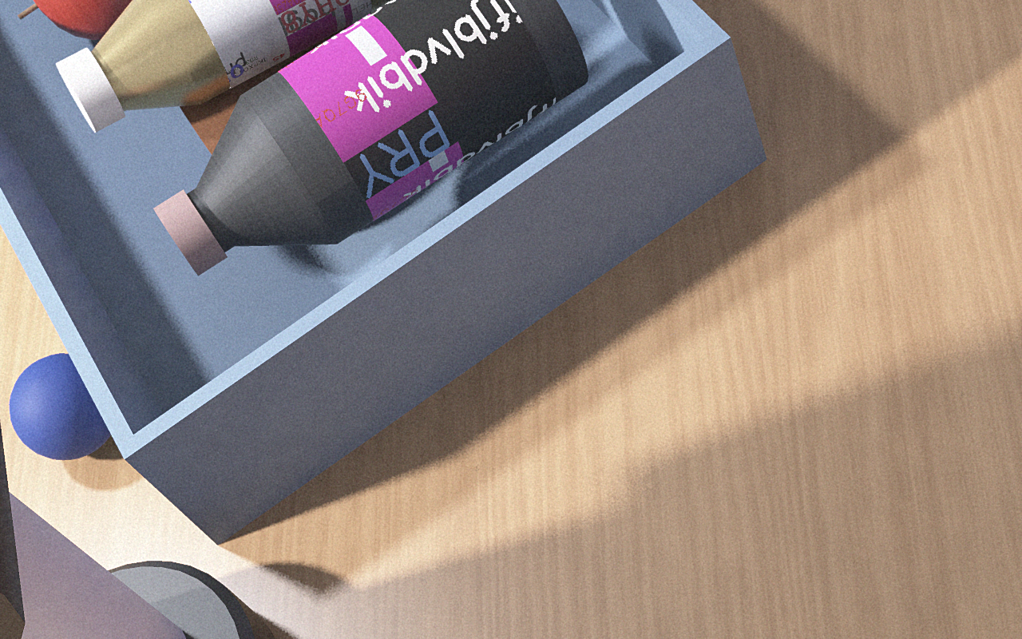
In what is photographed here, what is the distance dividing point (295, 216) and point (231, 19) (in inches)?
3.42

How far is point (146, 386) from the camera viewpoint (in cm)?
70.1

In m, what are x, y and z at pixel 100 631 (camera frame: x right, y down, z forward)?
(-0.127, 0.097, 0.534)

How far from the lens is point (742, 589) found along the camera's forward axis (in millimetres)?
586

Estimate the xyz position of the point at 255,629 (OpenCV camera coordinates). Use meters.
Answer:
(-0.090, 0.109, 0.602)

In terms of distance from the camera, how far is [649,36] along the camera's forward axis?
68.8cm

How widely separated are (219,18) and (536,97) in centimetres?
12.5

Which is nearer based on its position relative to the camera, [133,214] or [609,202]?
[609,202]

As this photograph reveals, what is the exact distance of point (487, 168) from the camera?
0.710m

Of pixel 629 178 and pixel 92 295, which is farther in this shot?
pixel 92 295

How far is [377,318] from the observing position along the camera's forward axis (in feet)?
2.022

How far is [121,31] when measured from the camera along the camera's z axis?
0.656m

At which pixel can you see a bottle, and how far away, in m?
[195,50], 0.653 m

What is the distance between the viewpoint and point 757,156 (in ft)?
2.195

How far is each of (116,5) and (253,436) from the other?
25.6cm

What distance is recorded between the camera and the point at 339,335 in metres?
0.612

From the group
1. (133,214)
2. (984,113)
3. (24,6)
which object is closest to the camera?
(984,113)

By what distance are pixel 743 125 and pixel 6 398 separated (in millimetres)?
329
